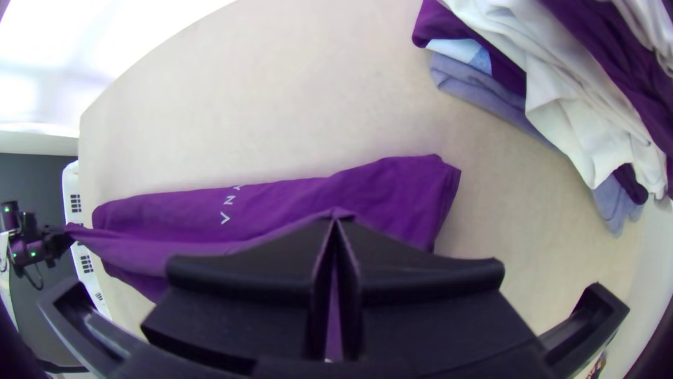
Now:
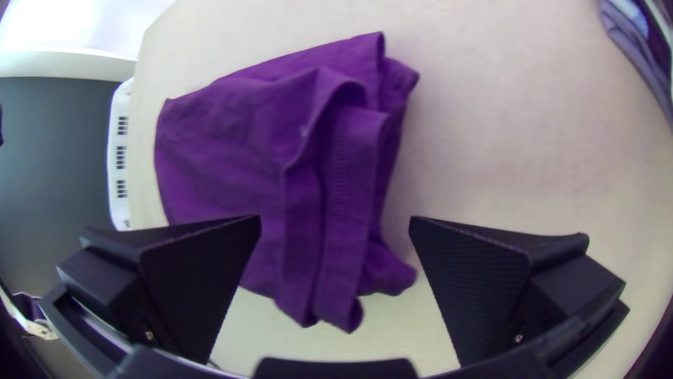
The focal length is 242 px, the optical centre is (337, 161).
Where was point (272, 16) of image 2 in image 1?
[171, 129]
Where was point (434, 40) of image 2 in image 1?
[272, 148]
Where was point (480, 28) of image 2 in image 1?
[304, 129]
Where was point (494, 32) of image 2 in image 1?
[315, 130]
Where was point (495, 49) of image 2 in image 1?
[316, 145]
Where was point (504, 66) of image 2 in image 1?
[323, 158]
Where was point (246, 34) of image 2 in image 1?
[157, 143]
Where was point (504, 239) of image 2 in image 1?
on the gripper
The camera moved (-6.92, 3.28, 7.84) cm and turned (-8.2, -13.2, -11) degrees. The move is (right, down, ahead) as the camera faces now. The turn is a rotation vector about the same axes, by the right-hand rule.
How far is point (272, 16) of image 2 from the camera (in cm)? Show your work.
Same point in image 1: (171, 129)
Lens distortion: too large to triangulate
Depth ≈ 20.4 cm
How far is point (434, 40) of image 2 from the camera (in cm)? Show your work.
Same point in image 1: (272, 148)
Lens distortion: too large to triangulate
Depth ≈ 13.9 cm
